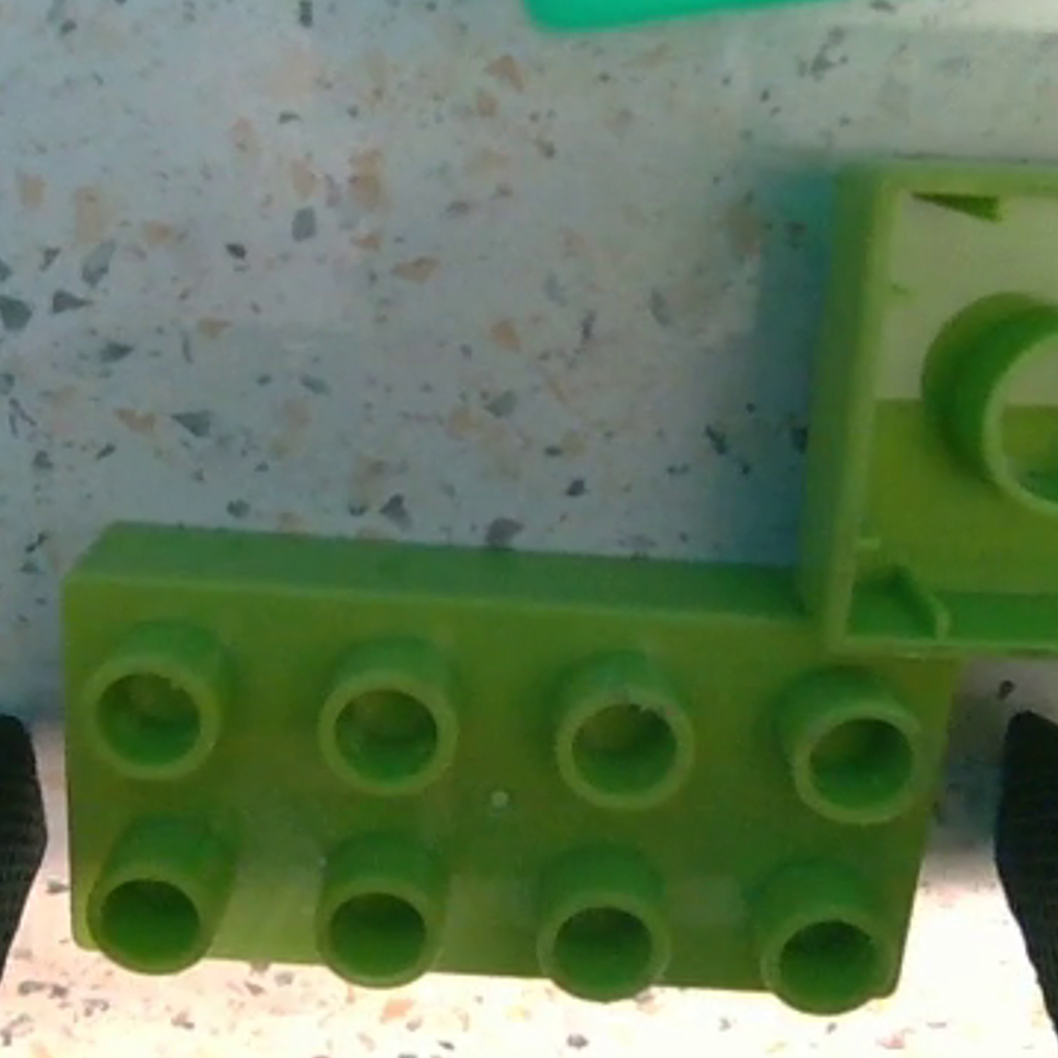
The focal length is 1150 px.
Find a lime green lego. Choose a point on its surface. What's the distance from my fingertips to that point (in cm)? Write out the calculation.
Where the fingertips would meet: at (516, 782), depth ≈ 9.3 cm
Lime green lego: at (387, 761), depth ≈ 8.0 cm
Forward = object depth − fingertip depth = 8.0 − 9.3 = -1.3 cm
Right of the fingertips ≈ -0.9 cm
Down from the fingertips ≈ -0.6 cm
Straight-line distance = √(forward² + right² + down²) = √((-1.3)² + (-0.9)² + (-0.6)²) = 1.7 cm
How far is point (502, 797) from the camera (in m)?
0.08
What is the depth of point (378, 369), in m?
0.09
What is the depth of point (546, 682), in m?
0.08
